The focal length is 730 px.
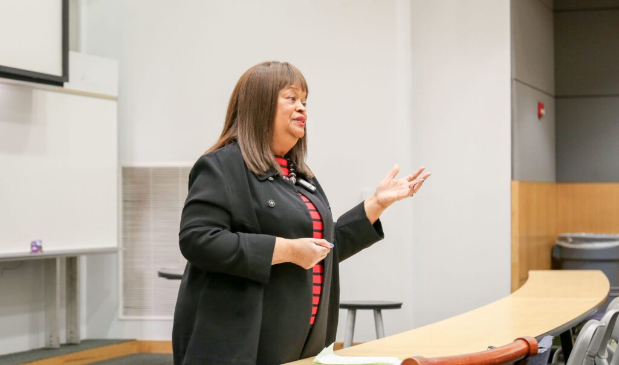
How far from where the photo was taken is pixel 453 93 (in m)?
5.84

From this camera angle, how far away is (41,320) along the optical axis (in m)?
5.57

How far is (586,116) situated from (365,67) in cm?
249

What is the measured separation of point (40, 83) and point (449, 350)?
3.92 m

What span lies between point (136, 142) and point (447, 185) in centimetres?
258

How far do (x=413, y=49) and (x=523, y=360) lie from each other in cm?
463

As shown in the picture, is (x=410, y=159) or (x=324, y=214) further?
(x=410, y=159)

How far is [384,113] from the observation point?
577cm

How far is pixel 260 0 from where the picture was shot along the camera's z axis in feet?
19.7

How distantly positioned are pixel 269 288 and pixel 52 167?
12.6 ft

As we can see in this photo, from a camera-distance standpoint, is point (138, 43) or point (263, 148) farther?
point (138, 43)

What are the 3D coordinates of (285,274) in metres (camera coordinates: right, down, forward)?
(-0.06, 0.24, 1.94)

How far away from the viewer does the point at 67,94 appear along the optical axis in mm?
5461

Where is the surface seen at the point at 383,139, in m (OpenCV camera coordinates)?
(0.58, -0.34, 5.76)

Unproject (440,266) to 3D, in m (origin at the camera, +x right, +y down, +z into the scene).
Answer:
(1.04, 0.66, 5.80)

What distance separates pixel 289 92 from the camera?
6.81 ft

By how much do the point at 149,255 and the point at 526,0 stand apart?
12.5 ft

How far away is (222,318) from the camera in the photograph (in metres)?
1.86

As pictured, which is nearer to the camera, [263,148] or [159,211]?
[263,148]

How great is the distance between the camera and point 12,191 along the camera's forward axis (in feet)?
16.6

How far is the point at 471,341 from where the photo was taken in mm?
2400
